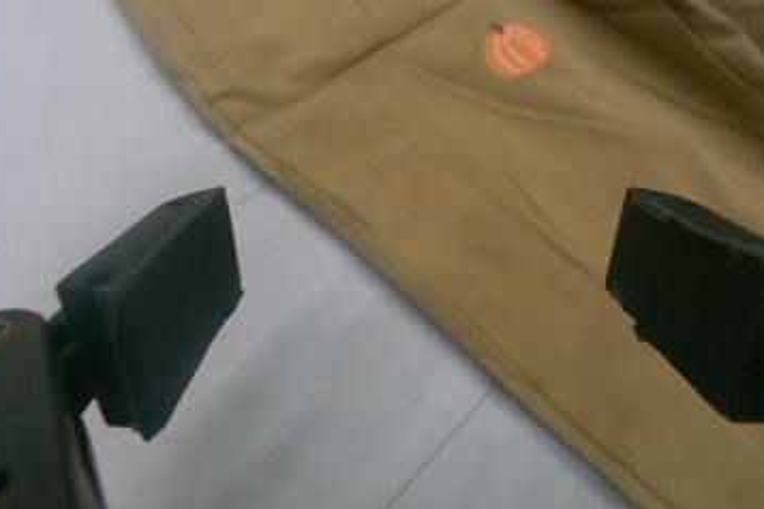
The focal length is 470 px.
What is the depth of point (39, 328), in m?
0.062
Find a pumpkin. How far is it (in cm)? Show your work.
Pixel: (516, 52)
Edges: (484, 50), (548, 50)
Span in the image = 548 − 484 = 64 px
Real span ≈ 2.4 cm
Distance = focal length × real span ÷ span in the image = 470 × 2.4 ÷ 64 = 17.6 cm
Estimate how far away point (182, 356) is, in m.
0.079
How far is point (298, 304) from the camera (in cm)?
13.0
